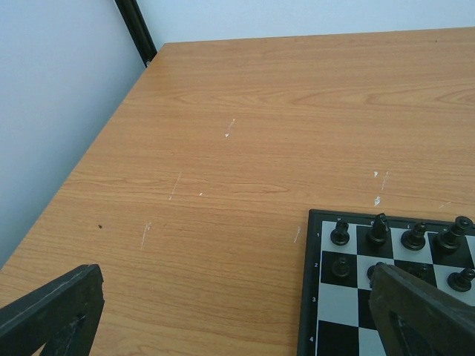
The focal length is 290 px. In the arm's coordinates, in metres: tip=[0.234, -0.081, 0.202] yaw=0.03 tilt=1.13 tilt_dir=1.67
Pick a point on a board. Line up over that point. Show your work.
Board: at (337, 324)
Where the gripper would land: below the picture
Gap right in the picture ~ 0.059 m
Gap up in the picture ~ 0.025 m
Picture right, in the arm's axes = (cos(yaw), sin(yaw)) = (cos(0.03), sin(0.03)) = (1.000, 0.030)
Picture up, in the arm's axes = (-sin(yaw), cos(yaw)) = (-0.030, 1.000)
Move = gap right * picture right + gap up * picture up = 0.059 * (1.000, 0.030) + 0.025 * (-0.030, 1.000) = (0.058, 0.027) m
New position = tip + move = (0.234, -0.081) + (0.058, 0.027) = (0.292, -0.054) m
Length of the move = sqrt(0.058**2 + 0.027**2) = 0.064 m
Lined up before moving (within 0.02 m)? 0.064 >= 0.02, so no
